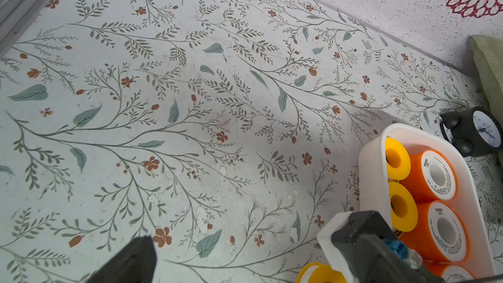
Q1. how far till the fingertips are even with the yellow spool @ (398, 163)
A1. Roughly 8.4 inches

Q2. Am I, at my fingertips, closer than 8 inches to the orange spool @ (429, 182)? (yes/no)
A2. No

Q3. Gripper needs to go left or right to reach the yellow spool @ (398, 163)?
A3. Right

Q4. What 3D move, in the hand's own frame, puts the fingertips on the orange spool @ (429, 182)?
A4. Right 9.3 inches, down 5.8 inches and forward 7.8 inches

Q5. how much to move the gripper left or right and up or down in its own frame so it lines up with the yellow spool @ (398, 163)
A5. Right 7.7 inches and down 5.0 inches

